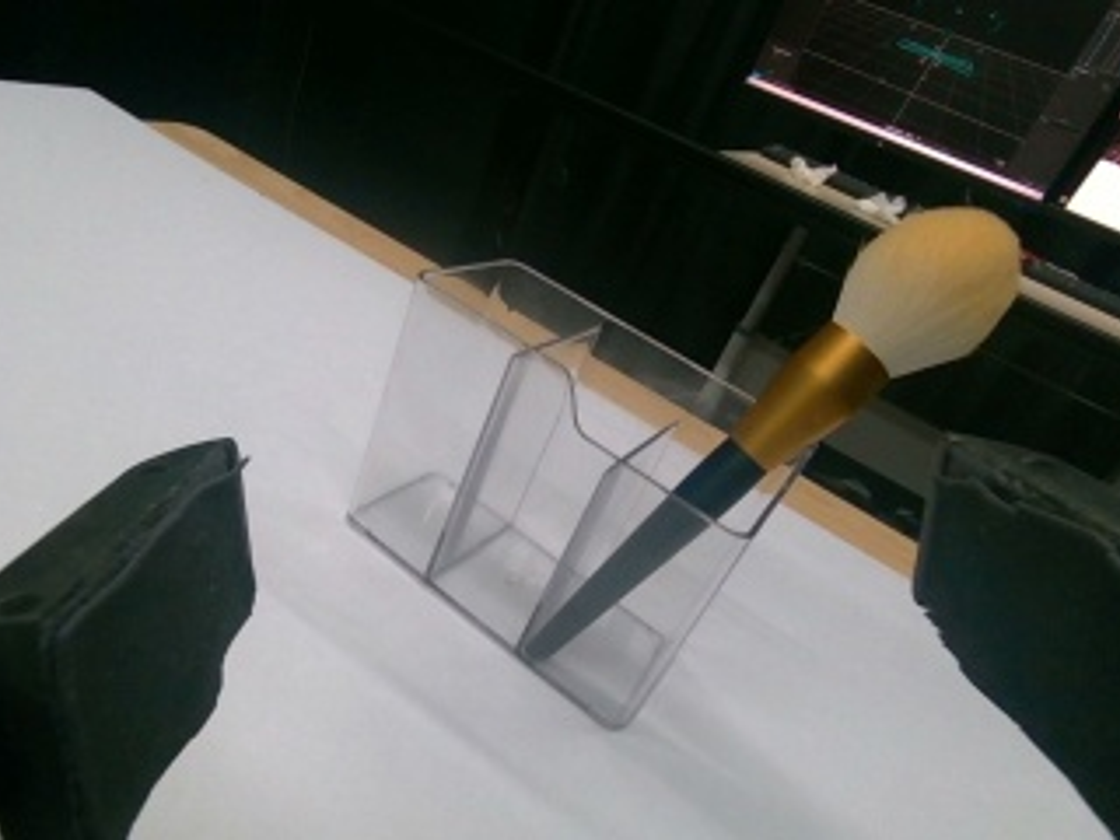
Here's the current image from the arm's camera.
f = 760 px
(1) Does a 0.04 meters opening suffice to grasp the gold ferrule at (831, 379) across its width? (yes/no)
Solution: yes
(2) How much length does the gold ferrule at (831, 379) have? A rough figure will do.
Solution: 4 centimeters
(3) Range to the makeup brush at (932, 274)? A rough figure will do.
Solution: 21 centimeters
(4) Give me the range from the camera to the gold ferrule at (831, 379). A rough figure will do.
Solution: 22 centimeters
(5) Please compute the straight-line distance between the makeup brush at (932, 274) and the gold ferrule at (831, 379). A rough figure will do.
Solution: 4 centimeters
